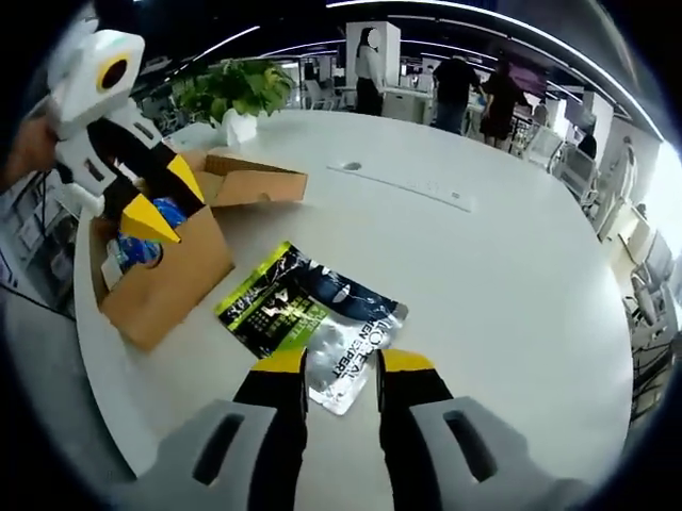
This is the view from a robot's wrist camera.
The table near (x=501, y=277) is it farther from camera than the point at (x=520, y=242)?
Nope.
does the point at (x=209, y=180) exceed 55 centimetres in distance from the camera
Nope.
